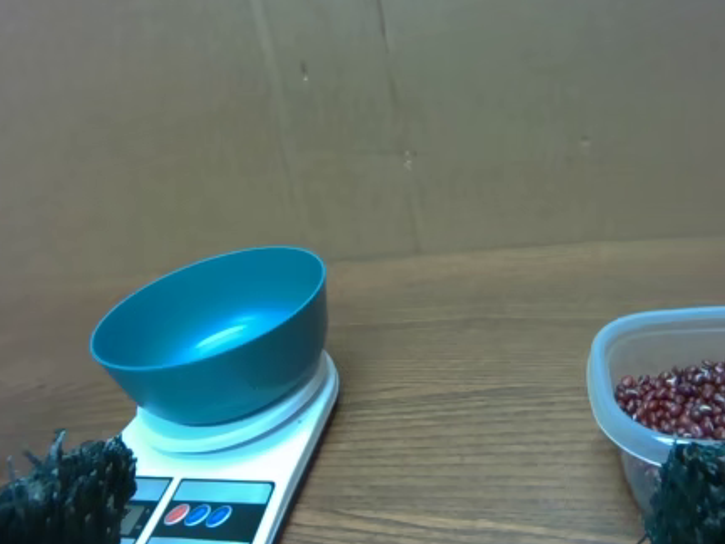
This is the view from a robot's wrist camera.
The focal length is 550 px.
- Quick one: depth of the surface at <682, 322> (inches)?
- 12.1 in
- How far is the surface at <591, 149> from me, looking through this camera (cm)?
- 55.0 cm
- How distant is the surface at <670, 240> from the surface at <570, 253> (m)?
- 0.104 m
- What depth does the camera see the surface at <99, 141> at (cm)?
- 73.3 cm
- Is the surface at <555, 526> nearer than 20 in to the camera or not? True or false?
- True
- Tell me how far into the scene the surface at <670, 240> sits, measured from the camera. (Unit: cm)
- 55.2 cm
